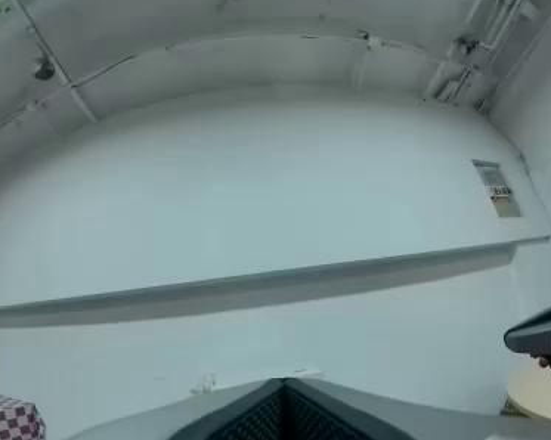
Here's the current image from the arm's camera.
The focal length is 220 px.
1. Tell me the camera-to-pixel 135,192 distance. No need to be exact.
Roughly 1.3m
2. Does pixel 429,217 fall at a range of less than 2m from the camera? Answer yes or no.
Yes
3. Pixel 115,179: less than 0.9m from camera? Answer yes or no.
No
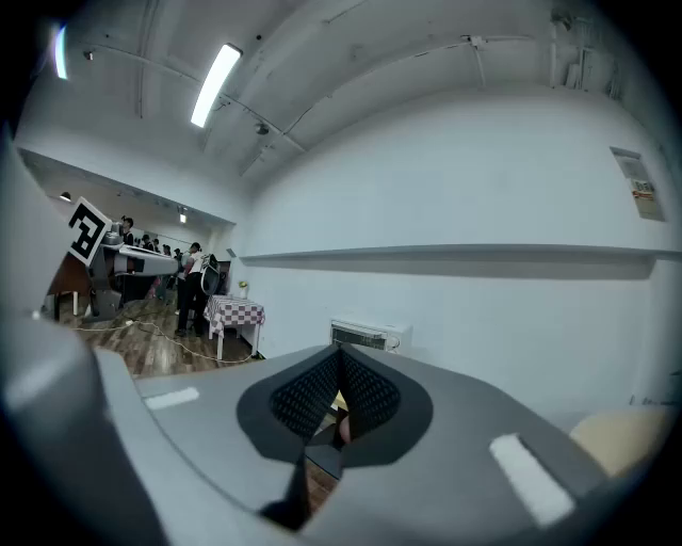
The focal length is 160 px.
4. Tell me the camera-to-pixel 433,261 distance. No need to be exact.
Roughly 1.0m
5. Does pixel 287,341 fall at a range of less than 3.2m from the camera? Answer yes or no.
Yes
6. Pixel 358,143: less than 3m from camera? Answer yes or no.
Yes
